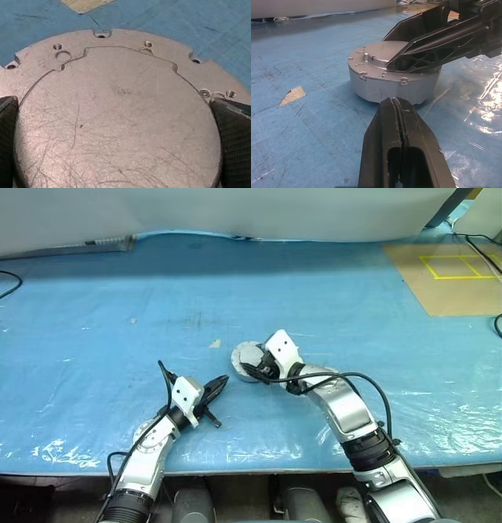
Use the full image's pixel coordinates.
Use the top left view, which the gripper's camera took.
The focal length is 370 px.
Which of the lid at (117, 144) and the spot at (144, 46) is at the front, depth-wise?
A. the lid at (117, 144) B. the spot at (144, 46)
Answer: A
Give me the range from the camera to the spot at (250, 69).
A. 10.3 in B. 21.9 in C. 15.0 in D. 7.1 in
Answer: D
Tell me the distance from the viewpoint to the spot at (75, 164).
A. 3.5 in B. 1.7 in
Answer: A
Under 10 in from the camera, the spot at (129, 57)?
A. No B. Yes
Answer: B
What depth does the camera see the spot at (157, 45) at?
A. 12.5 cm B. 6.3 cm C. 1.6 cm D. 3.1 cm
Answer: A
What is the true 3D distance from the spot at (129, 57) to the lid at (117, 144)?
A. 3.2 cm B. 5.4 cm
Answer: A
